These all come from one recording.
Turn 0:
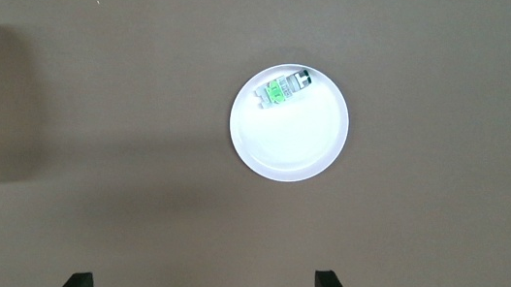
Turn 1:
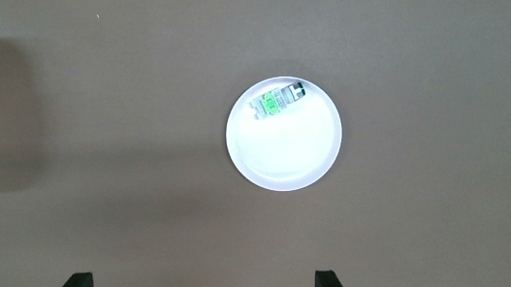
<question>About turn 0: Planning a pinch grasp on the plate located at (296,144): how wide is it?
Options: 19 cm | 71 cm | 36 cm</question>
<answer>19 cm</answer>
